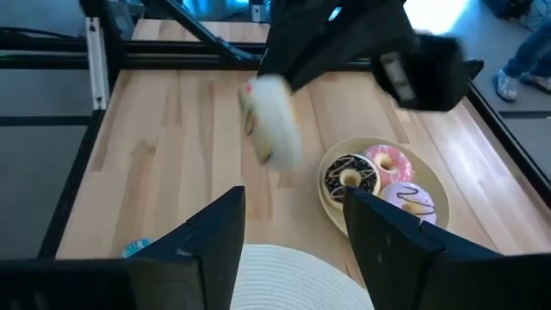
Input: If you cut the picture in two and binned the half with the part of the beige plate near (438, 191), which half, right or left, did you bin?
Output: right
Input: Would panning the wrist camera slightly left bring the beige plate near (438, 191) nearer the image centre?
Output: no
